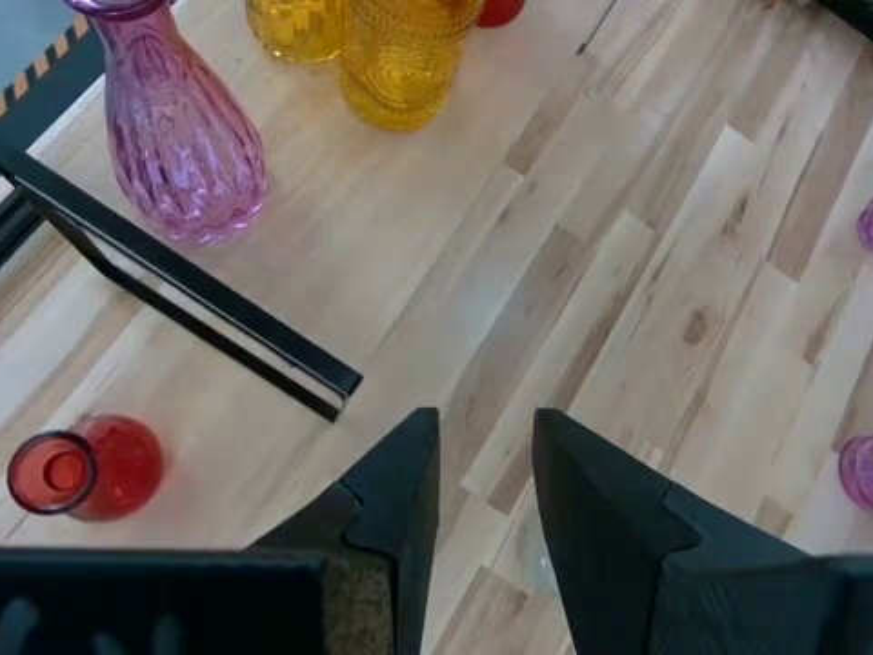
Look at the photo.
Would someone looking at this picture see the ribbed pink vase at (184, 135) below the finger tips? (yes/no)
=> No
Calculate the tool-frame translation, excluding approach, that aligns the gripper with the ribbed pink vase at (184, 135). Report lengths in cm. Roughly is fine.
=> 11 centimetres to the left and 5 centimetres up
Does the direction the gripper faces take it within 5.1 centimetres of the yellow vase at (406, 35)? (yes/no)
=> No
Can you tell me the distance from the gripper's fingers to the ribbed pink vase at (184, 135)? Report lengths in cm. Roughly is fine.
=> 19 centimetres
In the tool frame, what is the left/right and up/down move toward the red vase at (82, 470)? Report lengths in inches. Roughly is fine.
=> 8 inches to the left and 5 inches down
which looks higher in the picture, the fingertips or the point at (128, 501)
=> The fingertips
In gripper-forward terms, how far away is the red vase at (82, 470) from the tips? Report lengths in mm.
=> 172 millimetres
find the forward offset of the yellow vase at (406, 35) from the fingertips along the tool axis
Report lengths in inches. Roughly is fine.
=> 7 inches
